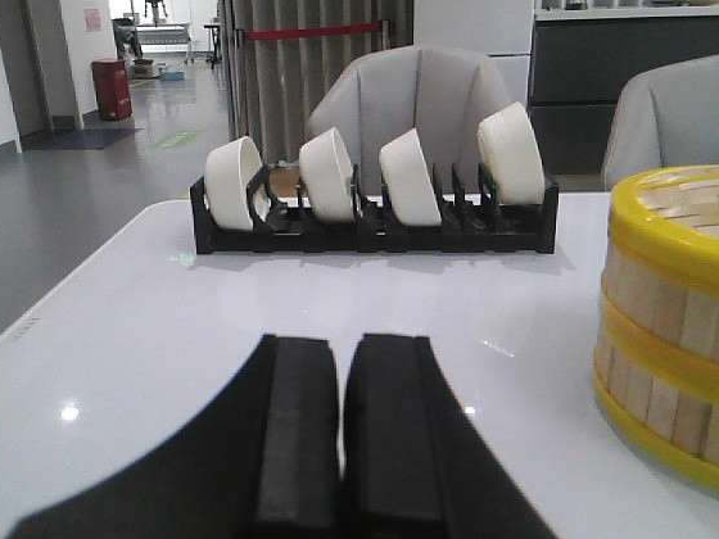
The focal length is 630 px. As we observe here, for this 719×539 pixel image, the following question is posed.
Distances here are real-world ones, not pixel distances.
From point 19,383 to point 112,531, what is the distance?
473 mm

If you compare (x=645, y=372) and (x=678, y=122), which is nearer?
(x=645, y=372)

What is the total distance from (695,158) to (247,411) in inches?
43.72

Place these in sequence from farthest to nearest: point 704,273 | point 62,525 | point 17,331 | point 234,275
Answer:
1. point 234,275
2. point 17,331
3. point 704,273
4. point 62,525

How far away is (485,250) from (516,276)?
2.55 inches

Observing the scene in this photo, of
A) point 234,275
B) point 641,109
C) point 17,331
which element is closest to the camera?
point 17,331

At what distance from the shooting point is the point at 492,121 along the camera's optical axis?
694 millimetres

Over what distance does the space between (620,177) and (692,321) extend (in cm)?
67.1

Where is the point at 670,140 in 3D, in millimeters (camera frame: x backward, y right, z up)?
(-1033, 504, 210)

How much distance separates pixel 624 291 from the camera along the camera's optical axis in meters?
0.398

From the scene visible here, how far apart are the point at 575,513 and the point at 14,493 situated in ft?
1.046

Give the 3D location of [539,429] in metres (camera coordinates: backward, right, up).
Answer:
(-0.422, 0.117, -0.104)

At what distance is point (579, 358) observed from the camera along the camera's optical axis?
50.3 cm

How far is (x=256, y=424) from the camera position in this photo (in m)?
0.095

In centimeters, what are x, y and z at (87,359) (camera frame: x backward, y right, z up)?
(-51.0, -21.9, -7.3)

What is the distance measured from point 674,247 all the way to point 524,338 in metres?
0.197

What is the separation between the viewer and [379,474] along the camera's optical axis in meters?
0.085

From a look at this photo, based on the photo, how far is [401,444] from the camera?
0.091m

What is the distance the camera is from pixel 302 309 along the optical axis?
0.587 m

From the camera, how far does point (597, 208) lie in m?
0.844

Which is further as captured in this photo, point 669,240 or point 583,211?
point 583,211

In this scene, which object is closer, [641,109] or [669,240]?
[669,240]

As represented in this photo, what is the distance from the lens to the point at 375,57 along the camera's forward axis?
60.82 inches
